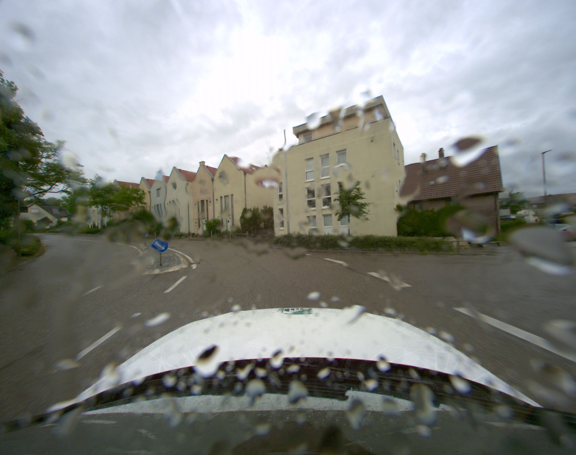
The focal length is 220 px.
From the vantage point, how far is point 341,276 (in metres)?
6.31

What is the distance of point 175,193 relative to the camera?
32.7 meters

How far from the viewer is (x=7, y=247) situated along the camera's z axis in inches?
678

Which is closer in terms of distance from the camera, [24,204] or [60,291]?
[60,291]

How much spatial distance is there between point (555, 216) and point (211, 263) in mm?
93460

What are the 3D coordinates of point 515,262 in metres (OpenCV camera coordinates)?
(9.11, 1.45, 8.78)

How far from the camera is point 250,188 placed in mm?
27671

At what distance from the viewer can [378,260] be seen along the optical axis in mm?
8733

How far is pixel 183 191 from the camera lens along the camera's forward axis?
31.4 metres

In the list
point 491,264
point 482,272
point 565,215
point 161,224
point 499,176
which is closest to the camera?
point 482,272

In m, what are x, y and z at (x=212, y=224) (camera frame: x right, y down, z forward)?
(-10.03, -0.22, 27.25)

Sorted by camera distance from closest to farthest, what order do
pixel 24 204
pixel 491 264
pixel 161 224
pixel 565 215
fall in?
1. pixel 491 264
2. pixel 24 204
3. pixel 161 224
4. pixel 565 215

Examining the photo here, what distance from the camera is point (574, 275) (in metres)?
6.06

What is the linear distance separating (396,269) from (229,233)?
21.9 metres

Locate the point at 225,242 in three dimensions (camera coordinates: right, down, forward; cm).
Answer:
(-596, 149, 1931)

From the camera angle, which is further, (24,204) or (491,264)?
(24,204)

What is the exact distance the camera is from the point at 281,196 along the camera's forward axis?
2405cm

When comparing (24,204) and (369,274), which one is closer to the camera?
(369,274)

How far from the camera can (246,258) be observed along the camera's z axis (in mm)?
10479

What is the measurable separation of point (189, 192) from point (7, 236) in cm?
1852

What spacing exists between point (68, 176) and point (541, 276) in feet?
129

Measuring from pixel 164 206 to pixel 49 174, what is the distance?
13567 mm

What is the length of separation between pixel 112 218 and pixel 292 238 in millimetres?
41684
